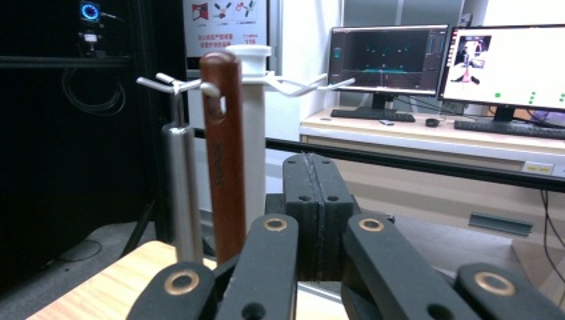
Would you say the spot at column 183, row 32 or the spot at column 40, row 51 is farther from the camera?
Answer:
spot at column 183, row 32
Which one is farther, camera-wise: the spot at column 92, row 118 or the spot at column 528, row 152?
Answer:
spot at column 92, row 118
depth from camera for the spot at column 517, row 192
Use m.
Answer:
1.14
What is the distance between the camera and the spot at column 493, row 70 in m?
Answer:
1.33
